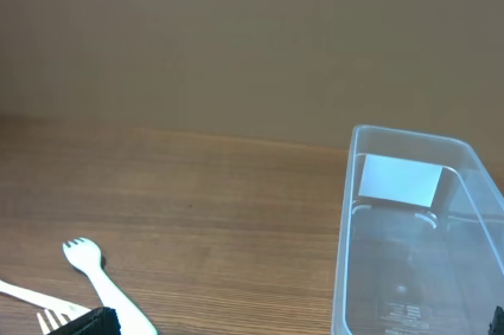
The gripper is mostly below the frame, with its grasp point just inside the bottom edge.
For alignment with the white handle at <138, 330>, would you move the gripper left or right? left
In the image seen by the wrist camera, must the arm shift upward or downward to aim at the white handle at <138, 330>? down
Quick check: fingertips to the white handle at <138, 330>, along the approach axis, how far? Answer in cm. 13.6
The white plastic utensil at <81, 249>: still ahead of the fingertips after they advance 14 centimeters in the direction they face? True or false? True
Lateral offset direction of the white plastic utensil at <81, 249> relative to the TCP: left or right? left
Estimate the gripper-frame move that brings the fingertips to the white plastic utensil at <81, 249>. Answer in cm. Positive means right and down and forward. (-20.7, 13.1, 22.0)
